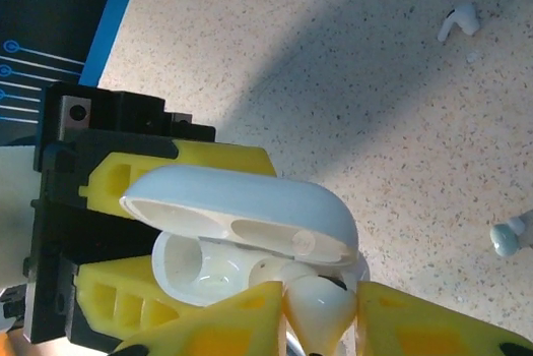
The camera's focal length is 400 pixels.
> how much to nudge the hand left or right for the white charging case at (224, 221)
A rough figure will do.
left: 2 centimeters
